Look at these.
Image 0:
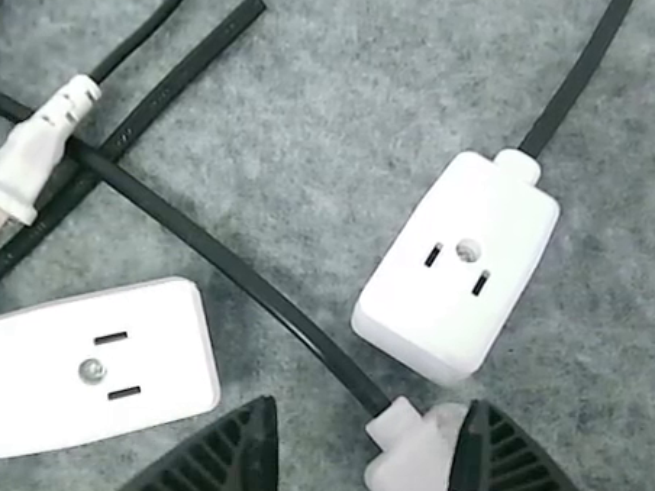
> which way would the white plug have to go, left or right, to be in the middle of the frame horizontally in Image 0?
Left
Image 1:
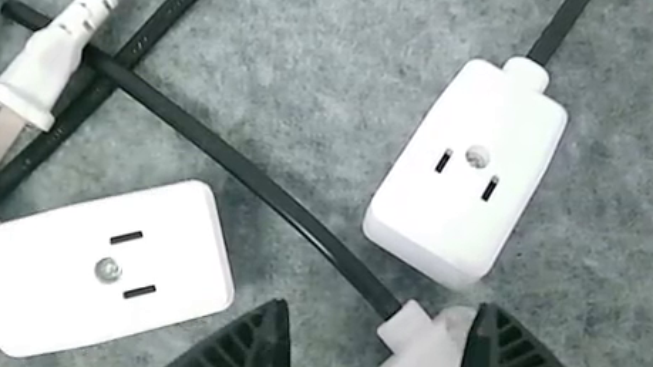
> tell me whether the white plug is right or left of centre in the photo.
Right
